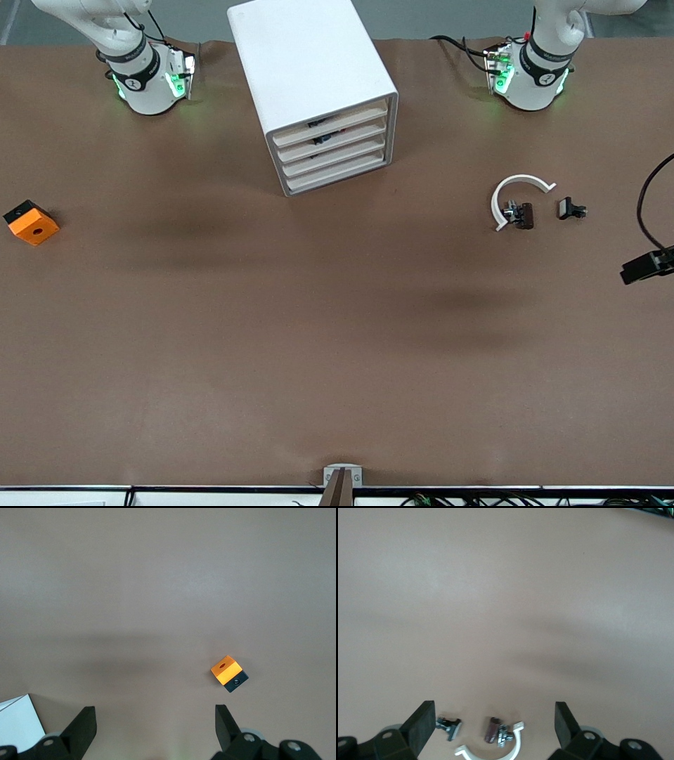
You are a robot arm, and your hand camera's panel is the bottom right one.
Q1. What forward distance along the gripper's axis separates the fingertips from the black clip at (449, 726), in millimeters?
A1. 353

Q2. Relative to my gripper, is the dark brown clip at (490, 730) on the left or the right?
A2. left

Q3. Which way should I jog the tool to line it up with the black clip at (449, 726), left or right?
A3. left

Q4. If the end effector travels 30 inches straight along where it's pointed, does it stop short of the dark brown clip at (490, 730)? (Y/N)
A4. N.

